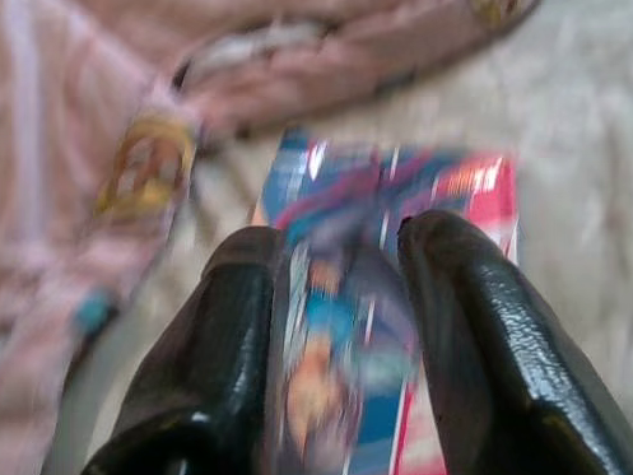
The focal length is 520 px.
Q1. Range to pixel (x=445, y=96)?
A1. about 0.36 m

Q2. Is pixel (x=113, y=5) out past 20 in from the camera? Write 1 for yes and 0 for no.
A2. 0

